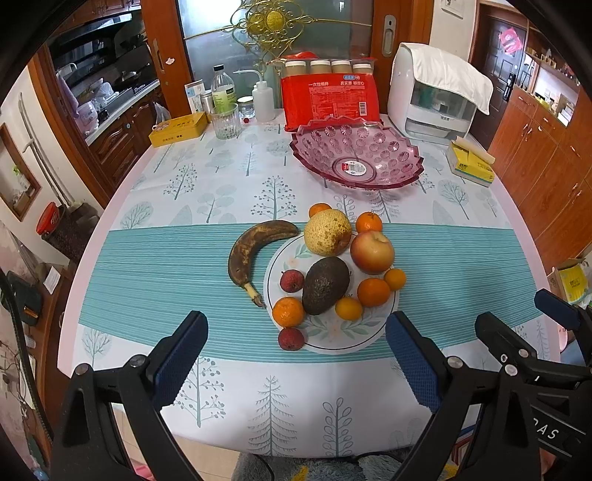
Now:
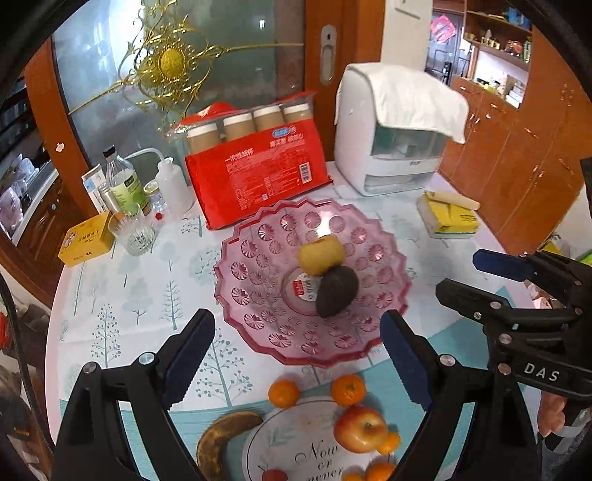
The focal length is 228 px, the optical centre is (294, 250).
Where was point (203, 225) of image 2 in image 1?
[282, 128]
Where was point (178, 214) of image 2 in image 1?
[262, 121]
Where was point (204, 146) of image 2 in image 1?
[295, 73]
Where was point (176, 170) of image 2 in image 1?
[269, 89]
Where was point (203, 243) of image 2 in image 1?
[280, 137]
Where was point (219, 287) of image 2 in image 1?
[293, 143]
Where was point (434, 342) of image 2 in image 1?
[442, 229]
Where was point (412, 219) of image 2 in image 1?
[439, 159]
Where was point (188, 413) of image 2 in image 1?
[238, 224]
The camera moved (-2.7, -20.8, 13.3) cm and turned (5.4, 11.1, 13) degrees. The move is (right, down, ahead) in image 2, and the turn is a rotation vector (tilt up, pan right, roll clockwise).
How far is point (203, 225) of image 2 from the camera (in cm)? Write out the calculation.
Same point in image 1: (282, 128)
Lens distortion: too large to triangulate
Depth by eye ≈ 45.3 cm
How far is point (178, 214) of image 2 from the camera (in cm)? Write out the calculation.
Same point in image 1: (262, 121)
Lens distortion: too large to triangulate
Depth by eye ≈ 47.1 cm
